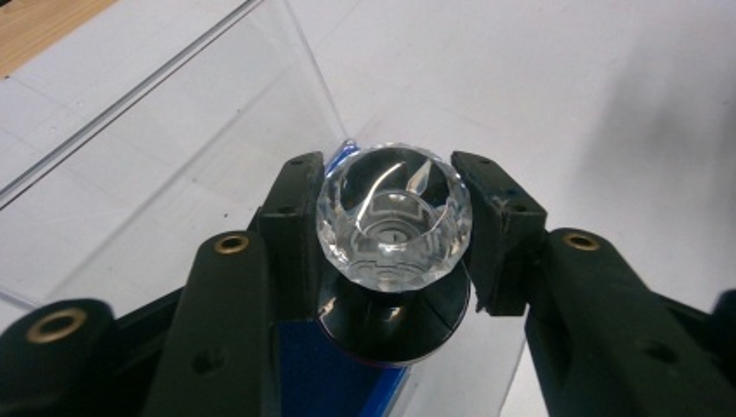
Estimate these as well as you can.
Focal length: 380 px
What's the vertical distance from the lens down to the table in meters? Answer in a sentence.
The camera is at 0.182 m.
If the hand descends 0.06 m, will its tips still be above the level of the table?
yes
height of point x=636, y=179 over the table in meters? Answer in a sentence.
It's 0.000 m up.
